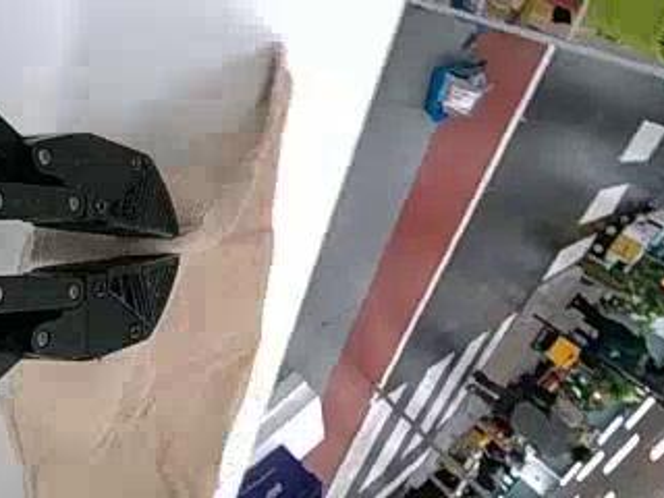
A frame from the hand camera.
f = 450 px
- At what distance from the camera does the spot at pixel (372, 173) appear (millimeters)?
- 2041 millimeters
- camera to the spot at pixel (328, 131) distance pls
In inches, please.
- 19.0 inches
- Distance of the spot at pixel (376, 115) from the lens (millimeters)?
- 1840 millimeters
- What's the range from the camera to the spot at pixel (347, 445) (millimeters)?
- 4136 millimeters
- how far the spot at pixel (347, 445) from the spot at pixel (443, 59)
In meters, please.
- 3.446 meters
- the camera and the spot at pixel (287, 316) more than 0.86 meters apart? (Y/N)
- N
